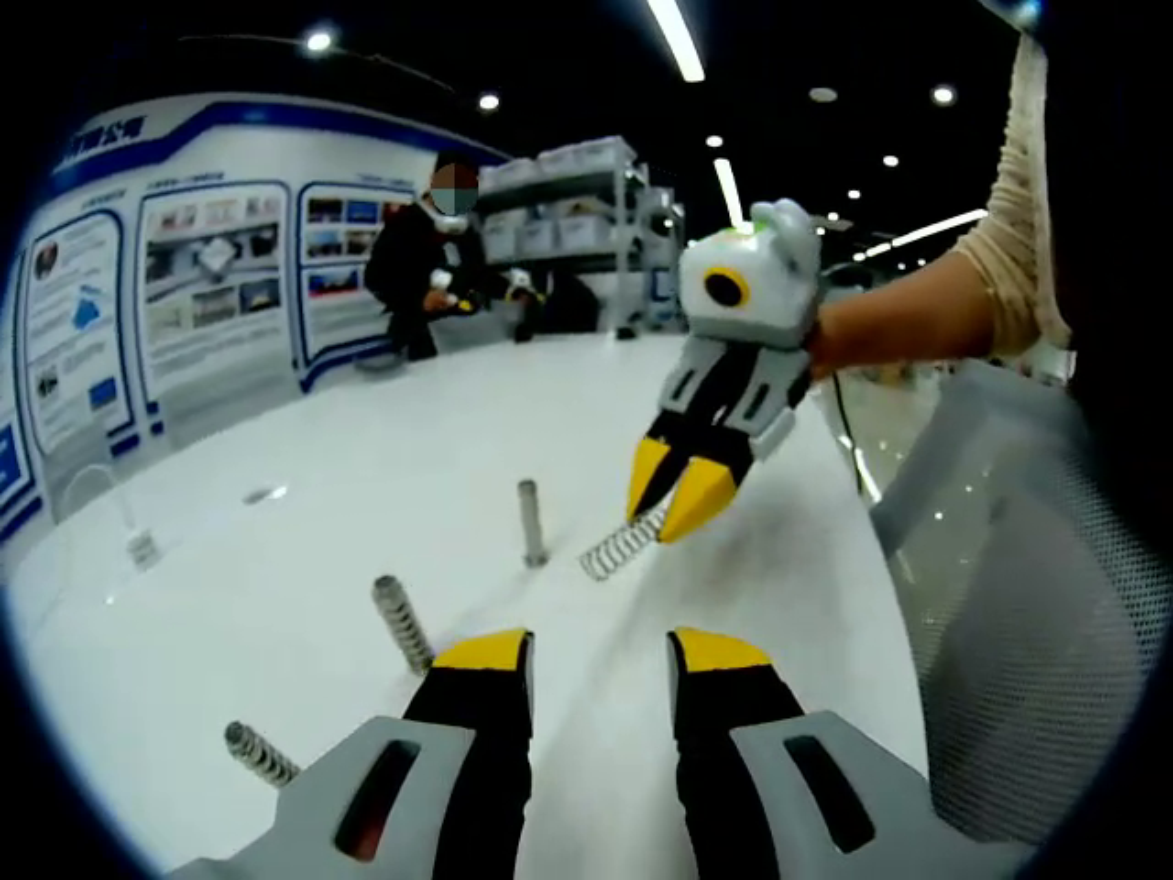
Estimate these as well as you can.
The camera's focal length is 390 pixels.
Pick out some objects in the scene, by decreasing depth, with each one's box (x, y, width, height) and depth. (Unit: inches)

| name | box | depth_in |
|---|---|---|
| white storage bin | [482, 224, 37, 40] | 97.3 |
| white storage bin | [519, 220, 38, 37] | 94.8 |
| white storage bin | [557, 214, 57, 39] | 91.0 |
| white storage bin | [478, 167, 21, 25] | 90.0 |
| white storage bin | [495, 158, 44, 33] | 86.1 |
| white storage bin | [537, 145, 44, 33] | 81.3 |
| white storage bin | [576, 136, 60, 36] | 76.1 |
| metal bolt | [519, 480, 29, 88] | 9.6 |

